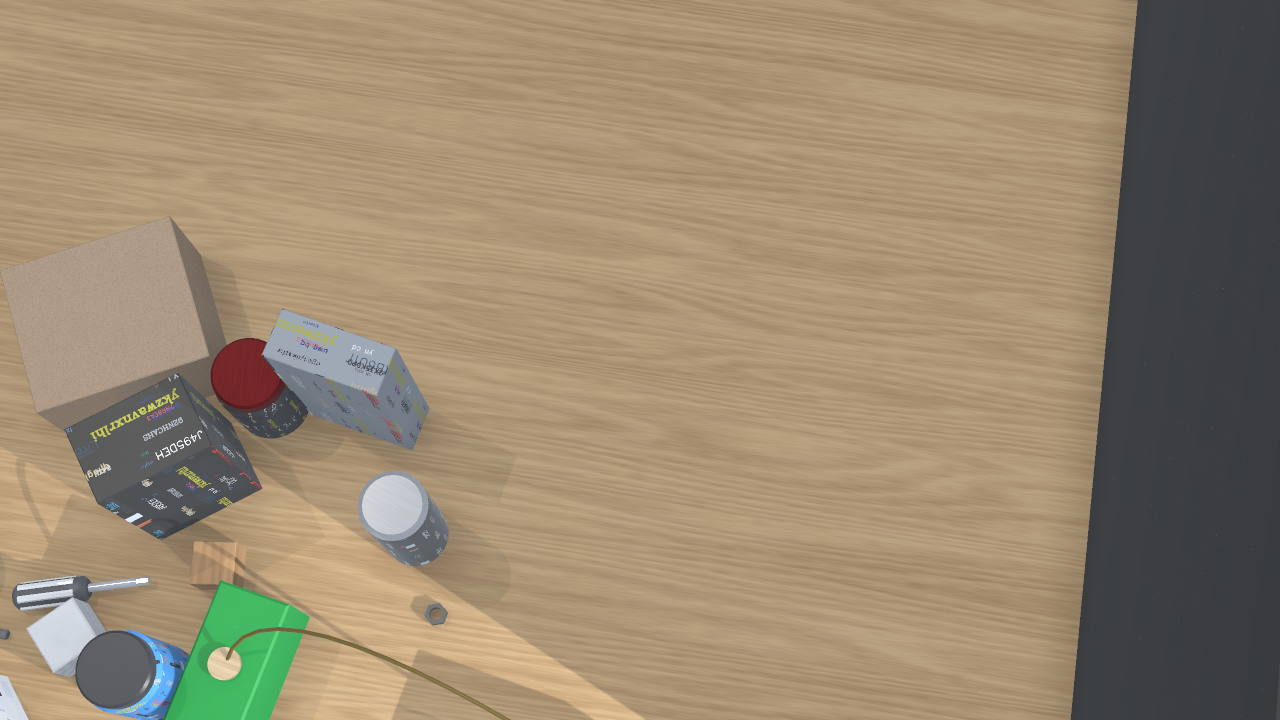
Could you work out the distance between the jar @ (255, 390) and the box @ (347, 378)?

0.12 m

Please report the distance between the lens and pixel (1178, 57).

1.34 m

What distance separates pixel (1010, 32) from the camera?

1.52 m

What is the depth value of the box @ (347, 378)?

1.25 m

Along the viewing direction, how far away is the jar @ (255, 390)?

1.34 m

